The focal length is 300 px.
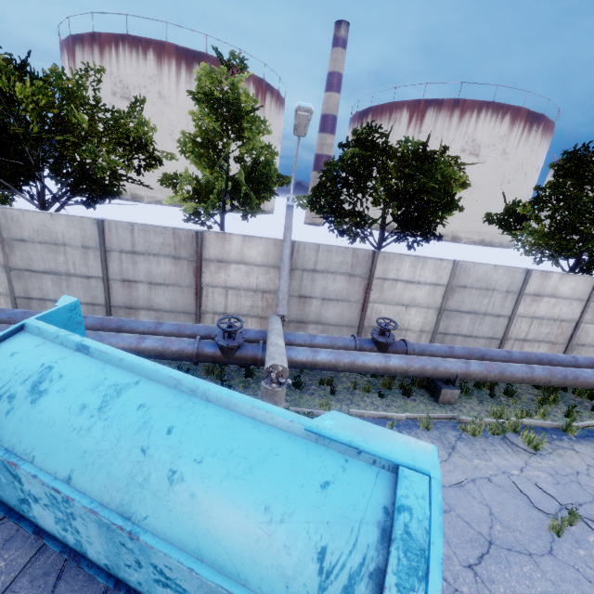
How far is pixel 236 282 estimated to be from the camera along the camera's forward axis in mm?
10023

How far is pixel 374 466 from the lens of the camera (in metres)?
2.83

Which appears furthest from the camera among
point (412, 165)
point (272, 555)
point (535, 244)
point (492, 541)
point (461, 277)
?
point (535, 244)

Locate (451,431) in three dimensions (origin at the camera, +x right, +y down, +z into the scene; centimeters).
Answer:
(391, 339, 752)

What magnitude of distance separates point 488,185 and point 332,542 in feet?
284

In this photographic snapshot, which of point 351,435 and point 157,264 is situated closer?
point 351,435

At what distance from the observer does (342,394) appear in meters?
8.37

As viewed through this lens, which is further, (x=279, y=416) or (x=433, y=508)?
(x=279, y=416)

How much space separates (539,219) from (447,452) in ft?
38.1

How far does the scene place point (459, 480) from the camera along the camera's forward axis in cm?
603

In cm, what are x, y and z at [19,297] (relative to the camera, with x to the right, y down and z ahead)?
(-892, 1, 956)

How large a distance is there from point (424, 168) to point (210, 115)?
9.49 metres

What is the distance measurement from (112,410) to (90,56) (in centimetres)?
8434

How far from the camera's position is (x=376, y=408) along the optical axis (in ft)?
26.2

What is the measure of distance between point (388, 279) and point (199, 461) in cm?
889

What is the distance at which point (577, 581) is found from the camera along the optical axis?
4598 mm

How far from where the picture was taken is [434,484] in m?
2.60

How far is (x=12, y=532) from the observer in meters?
4.20

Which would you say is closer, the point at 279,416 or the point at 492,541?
the point at 279,416

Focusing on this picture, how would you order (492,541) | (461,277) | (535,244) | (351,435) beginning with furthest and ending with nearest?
(535,244), (461,277), (492,541), (351,435)

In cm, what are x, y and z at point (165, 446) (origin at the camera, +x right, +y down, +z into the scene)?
(-132, 150, 298)

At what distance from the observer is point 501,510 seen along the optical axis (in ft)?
18.4

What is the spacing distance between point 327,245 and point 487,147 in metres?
78.6
